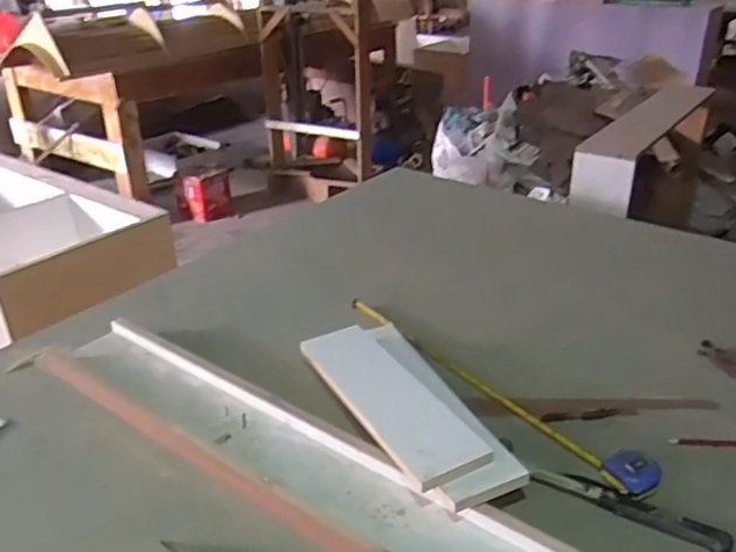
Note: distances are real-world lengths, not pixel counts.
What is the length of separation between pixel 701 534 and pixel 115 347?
0.987 m

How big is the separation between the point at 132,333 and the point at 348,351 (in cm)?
44.2

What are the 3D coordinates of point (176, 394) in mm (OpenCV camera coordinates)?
(-312, 194, 1085)

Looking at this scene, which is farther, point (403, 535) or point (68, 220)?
point (68, 220)

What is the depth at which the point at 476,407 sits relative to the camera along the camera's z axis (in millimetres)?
1051

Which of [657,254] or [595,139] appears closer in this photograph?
[657,254]

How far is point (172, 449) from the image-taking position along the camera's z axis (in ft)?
3.190

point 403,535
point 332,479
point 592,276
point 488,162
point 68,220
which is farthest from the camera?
point 488,162

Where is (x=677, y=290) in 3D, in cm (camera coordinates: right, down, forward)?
(83.3, 3.9, 175.8)

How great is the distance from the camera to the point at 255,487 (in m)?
0.889

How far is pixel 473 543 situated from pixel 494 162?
2.151m

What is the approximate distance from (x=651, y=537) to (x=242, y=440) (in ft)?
1.873

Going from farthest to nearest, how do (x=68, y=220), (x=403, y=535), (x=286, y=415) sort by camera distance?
(x=68, y=220) > (x=286, y=415) > (x=403, y=535)

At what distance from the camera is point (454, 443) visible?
0.885 meters

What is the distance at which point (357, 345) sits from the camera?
109.4 cm

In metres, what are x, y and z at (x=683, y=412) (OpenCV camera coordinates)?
(0.510, 0.220, 1.056)

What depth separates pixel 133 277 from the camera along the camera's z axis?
6.834 feet

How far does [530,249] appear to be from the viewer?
164.5 centimetres

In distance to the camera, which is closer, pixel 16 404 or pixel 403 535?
pixel 403 535

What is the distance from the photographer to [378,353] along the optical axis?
3.523 ft

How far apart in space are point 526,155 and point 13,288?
1932 mm

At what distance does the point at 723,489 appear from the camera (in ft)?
2.887

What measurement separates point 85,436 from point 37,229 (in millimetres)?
1565
